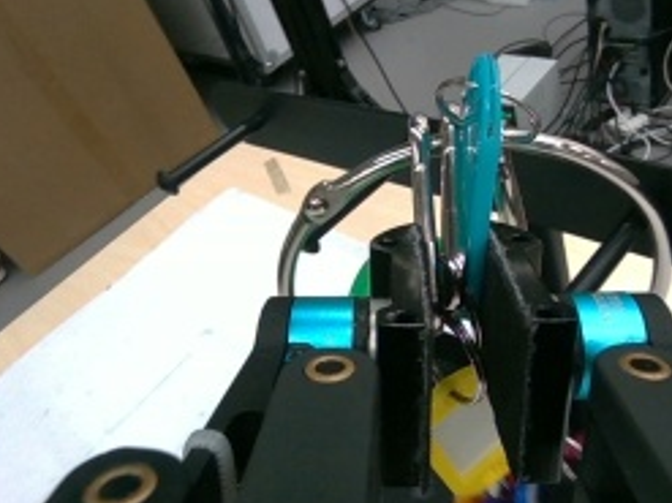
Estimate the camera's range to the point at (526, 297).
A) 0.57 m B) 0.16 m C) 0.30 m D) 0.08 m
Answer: D
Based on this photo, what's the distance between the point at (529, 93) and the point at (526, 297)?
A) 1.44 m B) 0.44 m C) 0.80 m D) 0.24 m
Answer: A
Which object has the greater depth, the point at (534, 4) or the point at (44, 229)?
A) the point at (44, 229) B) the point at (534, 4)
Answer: B
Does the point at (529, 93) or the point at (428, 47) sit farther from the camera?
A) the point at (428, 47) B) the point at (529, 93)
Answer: A
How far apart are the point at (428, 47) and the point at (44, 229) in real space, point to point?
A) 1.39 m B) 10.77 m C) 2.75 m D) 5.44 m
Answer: A
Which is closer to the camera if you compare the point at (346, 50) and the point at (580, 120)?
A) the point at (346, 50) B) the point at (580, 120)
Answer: B
